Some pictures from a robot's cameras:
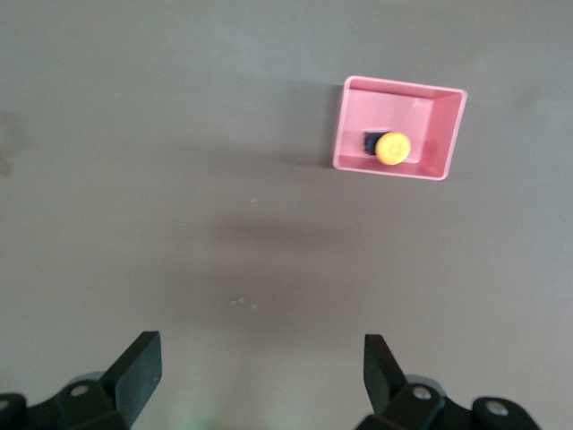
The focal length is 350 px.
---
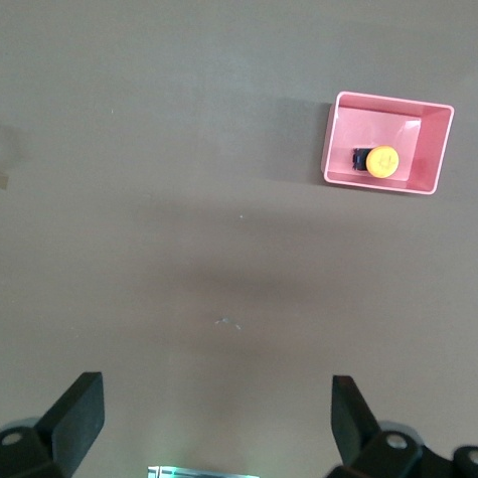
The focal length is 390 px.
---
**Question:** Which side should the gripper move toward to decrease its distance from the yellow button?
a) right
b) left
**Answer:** a) right

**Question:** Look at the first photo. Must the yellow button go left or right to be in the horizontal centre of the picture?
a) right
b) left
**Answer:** b) left

